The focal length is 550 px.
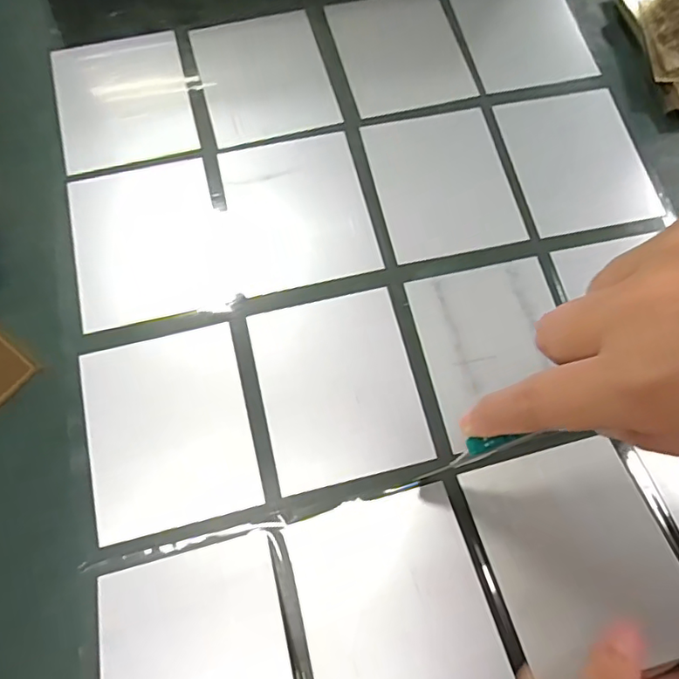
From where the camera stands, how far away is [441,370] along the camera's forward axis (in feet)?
0.951

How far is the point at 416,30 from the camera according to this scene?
1.250 ft

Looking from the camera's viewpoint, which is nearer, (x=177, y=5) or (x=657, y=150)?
(x=657, y=150)

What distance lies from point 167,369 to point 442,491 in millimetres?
166

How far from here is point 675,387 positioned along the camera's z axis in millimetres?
130

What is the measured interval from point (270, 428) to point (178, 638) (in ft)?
0.366

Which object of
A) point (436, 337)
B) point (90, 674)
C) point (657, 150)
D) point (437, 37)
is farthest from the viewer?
point (437, 37)

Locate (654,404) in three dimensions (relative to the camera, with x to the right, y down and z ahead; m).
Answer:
(0.080, 0.017, 0.135)

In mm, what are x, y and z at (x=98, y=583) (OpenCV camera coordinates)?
(-111, 113, 253)

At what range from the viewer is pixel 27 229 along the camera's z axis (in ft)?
1.062

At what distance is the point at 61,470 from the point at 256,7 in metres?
0.328

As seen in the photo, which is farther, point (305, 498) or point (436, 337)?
point (436, 337)

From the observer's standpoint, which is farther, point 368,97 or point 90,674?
point 368,97

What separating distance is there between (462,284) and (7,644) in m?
0.283

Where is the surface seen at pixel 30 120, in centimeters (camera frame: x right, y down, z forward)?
(-18.8, -13.3, 35.0)

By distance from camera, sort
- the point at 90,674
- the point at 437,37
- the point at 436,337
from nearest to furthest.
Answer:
the point at 90,674 < the point at 436,337 < the point at 437,37

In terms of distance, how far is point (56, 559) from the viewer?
0.257m

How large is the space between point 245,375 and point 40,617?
143mm

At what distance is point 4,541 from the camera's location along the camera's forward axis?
0.854 ft

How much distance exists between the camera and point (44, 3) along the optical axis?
15.88 inches

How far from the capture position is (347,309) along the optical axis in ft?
1.009

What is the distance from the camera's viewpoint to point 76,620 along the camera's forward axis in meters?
0.244
